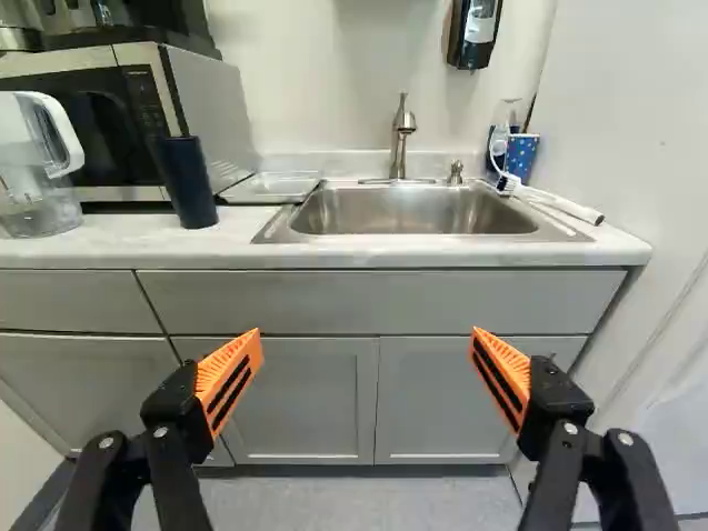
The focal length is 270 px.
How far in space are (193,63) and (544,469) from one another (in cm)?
79.6

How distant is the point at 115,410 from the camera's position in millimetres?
617

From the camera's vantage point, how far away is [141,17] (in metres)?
0.55

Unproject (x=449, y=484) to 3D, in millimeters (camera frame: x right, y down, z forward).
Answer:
(282, 649, 729)

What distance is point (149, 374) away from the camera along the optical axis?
0.57m

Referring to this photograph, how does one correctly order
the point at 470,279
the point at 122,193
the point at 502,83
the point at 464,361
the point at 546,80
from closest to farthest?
the point at 470,279 < the point at 464,361 < the point at 122,193 < the point at 546,80 < the point at 502,83

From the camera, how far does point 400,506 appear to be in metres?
0.69

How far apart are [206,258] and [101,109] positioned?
0.38 m

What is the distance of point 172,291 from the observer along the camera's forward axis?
0.48 metres

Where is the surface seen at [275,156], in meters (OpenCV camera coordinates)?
(-0.260, -0.360, 0.894)

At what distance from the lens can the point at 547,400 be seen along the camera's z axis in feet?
0.34

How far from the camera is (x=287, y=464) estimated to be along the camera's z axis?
0.78 m

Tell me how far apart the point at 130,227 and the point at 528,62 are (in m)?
1.10

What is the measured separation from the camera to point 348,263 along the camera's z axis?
447 mm

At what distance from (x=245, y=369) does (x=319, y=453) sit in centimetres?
71.7

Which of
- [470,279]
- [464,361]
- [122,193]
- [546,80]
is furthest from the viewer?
[546,80]

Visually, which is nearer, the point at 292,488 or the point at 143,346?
the point at 143,346

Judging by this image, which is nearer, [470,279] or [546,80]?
[470,279]

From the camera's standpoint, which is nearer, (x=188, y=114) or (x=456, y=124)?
(x=188, y=114)

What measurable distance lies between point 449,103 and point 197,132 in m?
0.71

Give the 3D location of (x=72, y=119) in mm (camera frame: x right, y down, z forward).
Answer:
(-553, -288, 525)

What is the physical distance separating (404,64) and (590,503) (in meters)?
1.17

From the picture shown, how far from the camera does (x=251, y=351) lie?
16.6 centimetres
